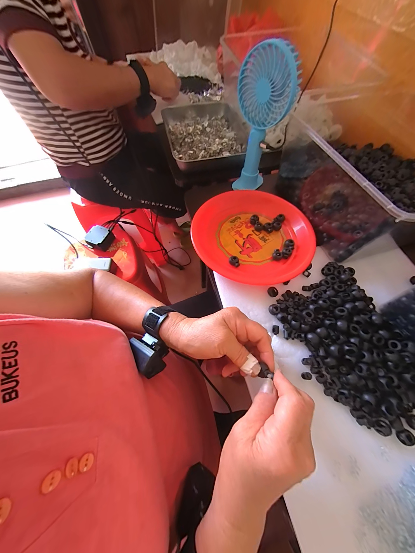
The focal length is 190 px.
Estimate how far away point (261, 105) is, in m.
0.34
